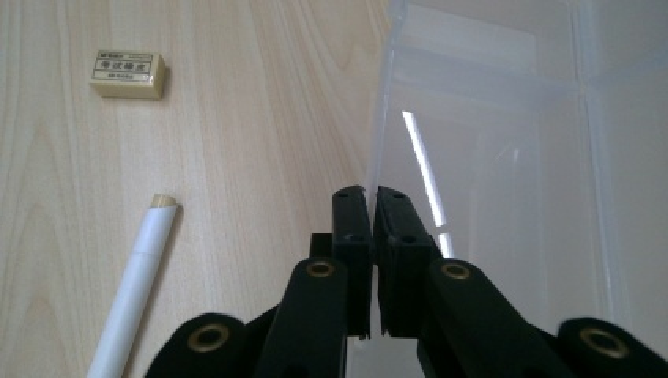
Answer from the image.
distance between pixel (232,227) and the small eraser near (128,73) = 0.098 m
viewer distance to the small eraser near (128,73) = 0.178 m
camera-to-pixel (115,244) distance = 0.163 m
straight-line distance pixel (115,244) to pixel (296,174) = 0.094 m
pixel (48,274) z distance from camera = 0.155 m
